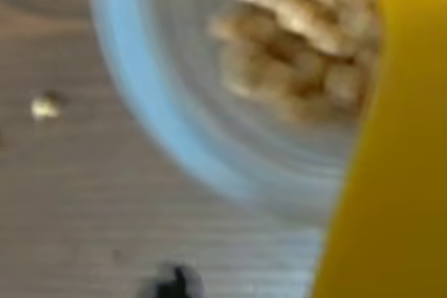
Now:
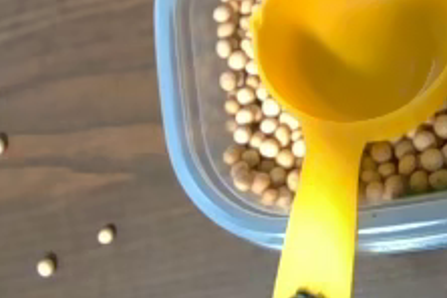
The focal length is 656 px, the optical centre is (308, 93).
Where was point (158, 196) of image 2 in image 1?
hidden
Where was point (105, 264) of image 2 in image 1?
[57, 149]
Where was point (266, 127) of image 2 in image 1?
out of view
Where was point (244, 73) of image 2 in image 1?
out of view
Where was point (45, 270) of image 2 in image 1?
out of view
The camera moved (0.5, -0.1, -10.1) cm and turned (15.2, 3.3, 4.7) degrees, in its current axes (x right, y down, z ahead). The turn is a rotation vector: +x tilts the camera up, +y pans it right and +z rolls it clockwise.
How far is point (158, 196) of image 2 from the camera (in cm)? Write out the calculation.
In image 1: hidden, so can't triangulate
Estimated depth: about 27.8 cm
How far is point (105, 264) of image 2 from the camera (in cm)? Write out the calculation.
In image 1: (57, 149)
Lens distortion: small
Corrected for the turn = (57, 149) rotated by (-15.2, -3.3, -4.7) degrees = (8, 361)
Disparity in x = 8 - 105 = -97 px
Pixels from centre = 8 - 308 = -300 px
Depth = (focal length * move right - pixels from centre * move ahead) / disparity = (656 * 0.5 - (-300) * (-10.1)) / (-97) = (328 - 3030) / (-97) = -2702 / (-97) = 27.9 cm
